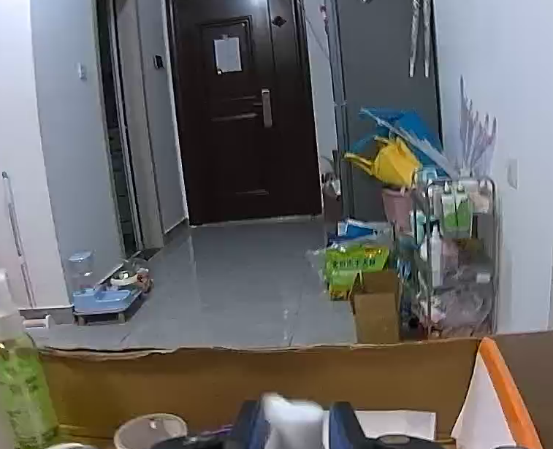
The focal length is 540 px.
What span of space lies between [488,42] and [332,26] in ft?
3.766

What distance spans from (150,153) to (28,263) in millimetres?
1600

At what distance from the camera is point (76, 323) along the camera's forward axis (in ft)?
8.806

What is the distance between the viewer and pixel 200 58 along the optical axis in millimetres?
4486

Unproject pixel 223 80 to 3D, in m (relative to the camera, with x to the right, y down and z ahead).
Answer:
(-0.449, -1.229, 4.510)

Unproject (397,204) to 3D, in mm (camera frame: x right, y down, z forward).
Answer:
(558, -99, 2473)

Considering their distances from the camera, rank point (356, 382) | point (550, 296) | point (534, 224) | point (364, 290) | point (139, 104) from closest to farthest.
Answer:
point (356, 382)
point (550, 296)
point (534, 224)
point (364, 290)
point (139, 104)

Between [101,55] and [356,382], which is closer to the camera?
[356,382]

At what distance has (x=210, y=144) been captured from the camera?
463.4 centimetres

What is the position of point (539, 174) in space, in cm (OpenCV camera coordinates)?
(70.9, -14.9, 135.3)

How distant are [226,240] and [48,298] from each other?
1678 millimetres

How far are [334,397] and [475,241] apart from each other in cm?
164.8

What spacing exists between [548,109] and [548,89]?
2.08 inches

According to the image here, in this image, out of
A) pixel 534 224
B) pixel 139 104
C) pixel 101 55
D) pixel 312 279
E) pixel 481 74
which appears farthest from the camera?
pixel 139 104

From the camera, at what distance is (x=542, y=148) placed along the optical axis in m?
1.312

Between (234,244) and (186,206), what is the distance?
0.999 metres

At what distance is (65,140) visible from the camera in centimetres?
276.5

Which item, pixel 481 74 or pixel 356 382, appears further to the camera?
pixel 481 74

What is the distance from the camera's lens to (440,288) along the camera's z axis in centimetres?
187.7

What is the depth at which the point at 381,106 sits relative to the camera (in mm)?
2757

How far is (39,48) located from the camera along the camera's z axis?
2.484 metres

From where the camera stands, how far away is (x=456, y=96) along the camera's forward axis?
229.4cm

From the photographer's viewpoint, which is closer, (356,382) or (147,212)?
(356,382)
